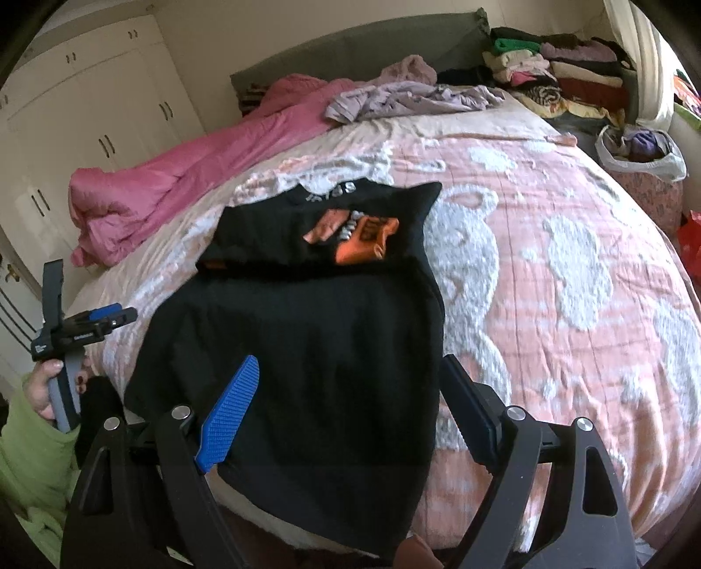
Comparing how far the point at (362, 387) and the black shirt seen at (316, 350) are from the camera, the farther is the black shirt seen at (316, 350).
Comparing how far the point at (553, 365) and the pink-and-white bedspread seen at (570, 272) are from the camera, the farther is the pink-and-white bedspread seen at (570, 272).
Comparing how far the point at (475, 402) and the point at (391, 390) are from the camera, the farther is the point at (391, 390).
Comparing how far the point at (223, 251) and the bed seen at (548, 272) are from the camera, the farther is the point at (223, 251).
